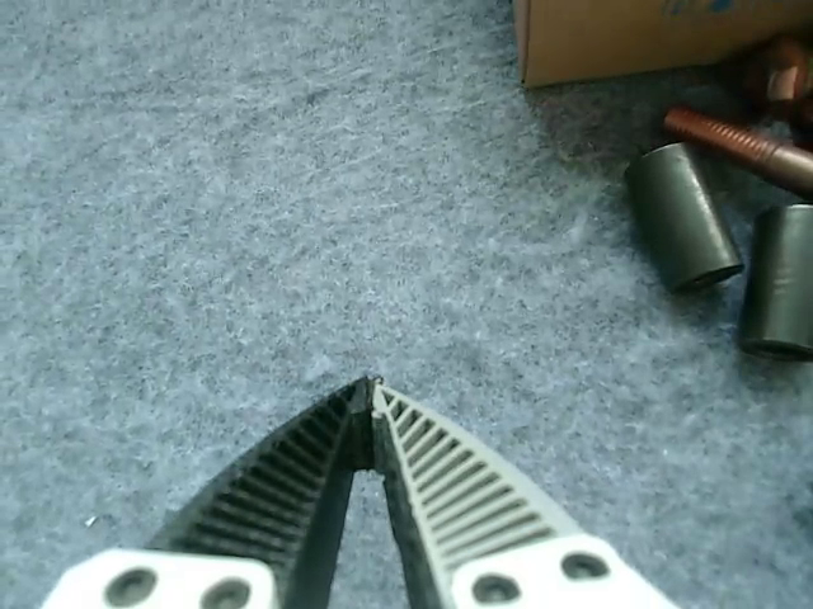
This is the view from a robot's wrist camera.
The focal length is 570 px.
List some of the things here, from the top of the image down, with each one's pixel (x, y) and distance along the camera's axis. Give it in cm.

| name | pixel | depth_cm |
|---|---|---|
| cardboard box | [558, 39] | 14.8 |
| copper threaded bolt | [789, 166] | 13.8 |
| dark metal cylinder | [691, 246] | 13.8 |
| dark metal cylinder | [776, 317] | 13.1 |

